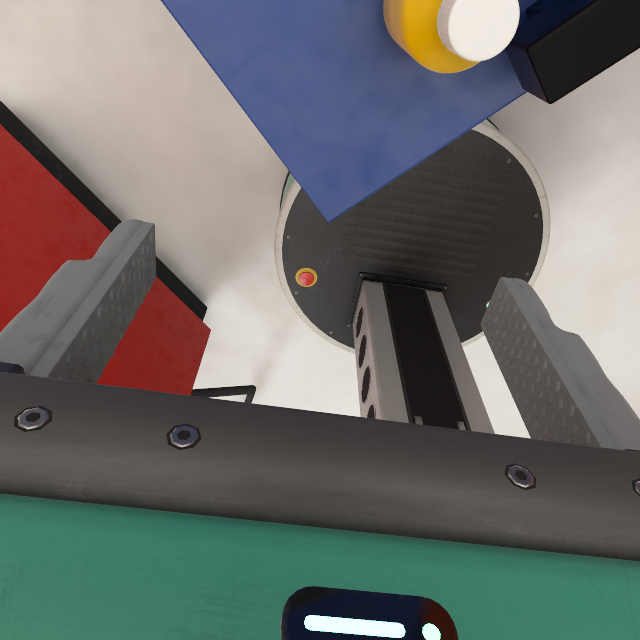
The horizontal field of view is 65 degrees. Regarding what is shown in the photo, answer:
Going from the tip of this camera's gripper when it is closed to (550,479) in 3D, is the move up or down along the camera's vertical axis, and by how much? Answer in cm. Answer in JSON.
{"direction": "down", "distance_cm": 3.9}

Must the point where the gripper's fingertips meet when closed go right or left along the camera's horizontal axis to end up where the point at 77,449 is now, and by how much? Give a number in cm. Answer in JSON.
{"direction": "left", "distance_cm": 3.5}

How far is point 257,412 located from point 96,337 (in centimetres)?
5.9

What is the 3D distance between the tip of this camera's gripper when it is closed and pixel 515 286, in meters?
0.060

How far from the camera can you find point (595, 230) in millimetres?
1306

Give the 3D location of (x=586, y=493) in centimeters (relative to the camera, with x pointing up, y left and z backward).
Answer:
(-2.6, -4.0, -7.5)

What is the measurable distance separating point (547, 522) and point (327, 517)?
0.102 ft

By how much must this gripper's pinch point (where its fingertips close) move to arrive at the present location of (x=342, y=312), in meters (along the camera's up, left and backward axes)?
(0.003, -0.049, -0.968)

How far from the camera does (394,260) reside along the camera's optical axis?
1057 mm

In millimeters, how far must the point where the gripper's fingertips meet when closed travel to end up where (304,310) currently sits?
966

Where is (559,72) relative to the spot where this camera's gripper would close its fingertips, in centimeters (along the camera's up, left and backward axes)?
(9.9, -10.7, -6.4)

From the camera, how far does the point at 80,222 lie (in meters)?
1.079

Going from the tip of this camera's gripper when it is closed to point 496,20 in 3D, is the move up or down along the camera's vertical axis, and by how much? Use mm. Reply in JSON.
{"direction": "up", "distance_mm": 85}

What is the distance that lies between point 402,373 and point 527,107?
0.735 m

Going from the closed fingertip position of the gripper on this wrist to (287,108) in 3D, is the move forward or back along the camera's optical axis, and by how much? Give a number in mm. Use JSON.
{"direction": "forward", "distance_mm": 130}

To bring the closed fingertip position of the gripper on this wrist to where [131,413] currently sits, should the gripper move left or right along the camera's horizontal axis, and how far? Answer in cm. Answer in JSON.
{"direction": "left", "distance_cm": 3.0}

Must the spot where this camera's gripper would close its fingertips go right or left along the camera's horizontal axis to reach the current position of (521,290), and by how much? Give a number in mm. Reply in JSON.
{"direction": "right", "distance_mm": 60}

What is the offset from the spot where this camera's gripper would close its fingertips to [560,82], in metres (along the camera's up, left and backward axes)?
(0.096, -0.109, -0.066)

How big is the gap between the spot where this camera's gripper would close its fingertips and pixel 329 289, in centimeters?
93.6

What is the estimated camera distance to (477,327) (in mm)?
1153
